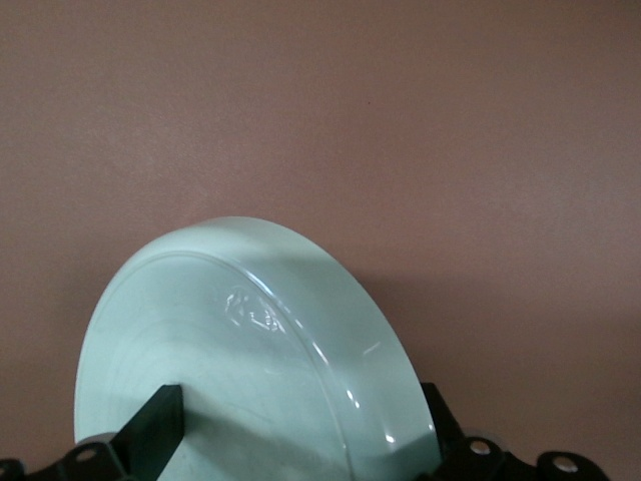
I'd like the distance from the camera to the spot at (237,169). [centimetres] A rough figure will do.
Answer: Approximately 21 cm
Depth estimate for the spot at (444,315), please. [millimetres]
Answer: Approximately 246 mm
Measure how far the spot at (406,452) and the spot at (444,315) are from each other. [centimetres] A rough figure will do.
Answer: Approximately 15 cm
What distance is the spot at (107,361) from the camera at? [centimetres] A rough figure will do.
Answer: Approximately 16 cm
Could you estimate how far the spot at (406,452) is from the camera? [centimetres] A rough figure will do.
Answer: Approximately 10 cm
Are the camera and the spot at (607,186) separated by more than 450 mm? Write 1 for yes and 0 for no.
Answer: 0
